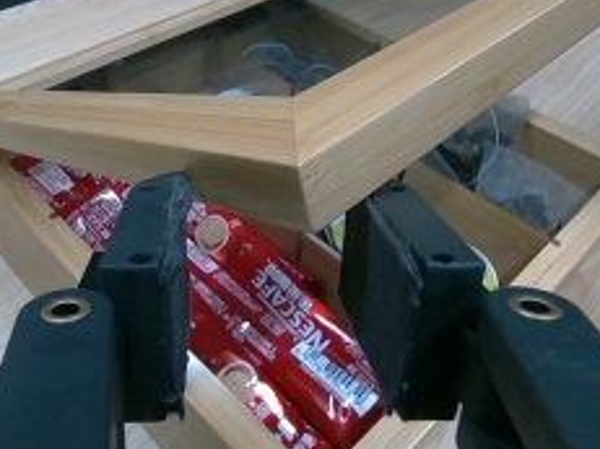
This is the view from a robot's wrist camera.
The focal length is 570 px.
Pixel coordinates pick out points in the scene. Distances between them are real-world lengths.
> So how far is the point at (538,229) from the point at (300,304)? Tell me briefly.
About 10 cm.
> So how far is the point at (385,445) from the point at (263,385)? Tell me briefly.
About 5 cm.
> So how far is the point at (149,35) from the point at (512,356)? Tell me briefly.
About 28 cm.
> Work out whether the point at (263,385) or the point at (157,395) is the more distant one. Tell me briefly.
Probably the point at (263,385).
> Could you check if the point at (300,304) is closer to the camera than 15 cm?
no
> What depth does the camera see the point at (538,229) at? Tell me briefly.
Roughly 24 cm.
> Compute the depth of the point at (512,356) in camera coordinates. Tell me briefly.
Depth: 7 cm.
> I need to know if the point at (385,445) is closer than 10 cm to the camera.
no
